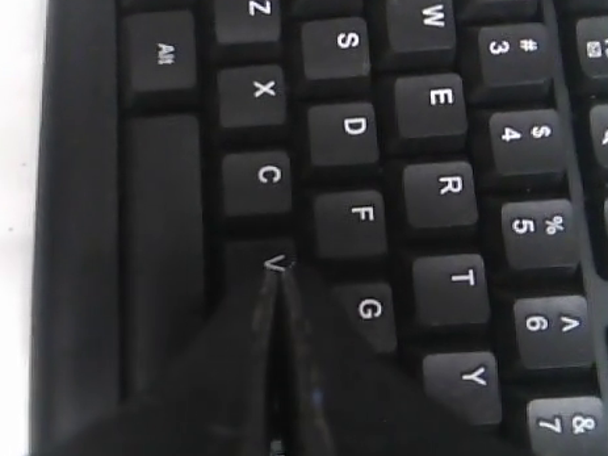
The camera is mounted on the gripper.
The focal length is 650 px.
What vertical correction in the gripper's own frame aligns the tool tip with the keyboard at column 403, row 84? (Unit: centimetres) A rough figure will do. up: 4 centimetres
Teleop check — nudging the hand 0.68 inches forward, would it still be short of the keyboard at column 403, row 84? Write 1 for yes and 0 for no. 1
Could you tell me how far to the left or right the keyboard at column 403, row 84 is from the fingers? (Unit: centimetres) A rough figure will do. right: 3 centimetres
